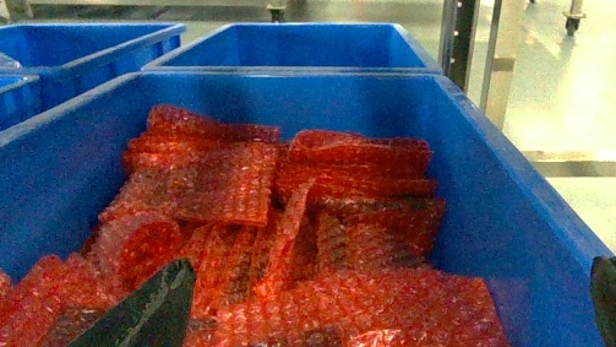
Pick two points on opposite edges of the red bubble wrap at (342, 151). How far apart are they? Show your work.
True size ≈ 13.3 cm
Edges: (292, 147), (430, 160)
Size in pixels = sqrt((430 - 292)^2 + (160 - 147)^2) = 139 px
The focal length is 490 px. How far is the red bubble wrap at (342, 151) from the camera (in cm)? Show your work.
Depth = focal length * true size / size in pixels = 490 * 13.3 / 139 = 46.9 cm
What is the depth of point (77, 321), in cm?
25.9
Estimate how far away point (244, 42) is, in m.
0.980
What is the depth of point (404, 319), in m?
0.269
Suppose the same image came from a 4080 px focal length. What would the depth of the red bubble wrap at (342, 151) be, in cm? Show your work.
Depth = focal length * true size / size in pixels = 4080 * 13.3 / 139 = 390.4 cm
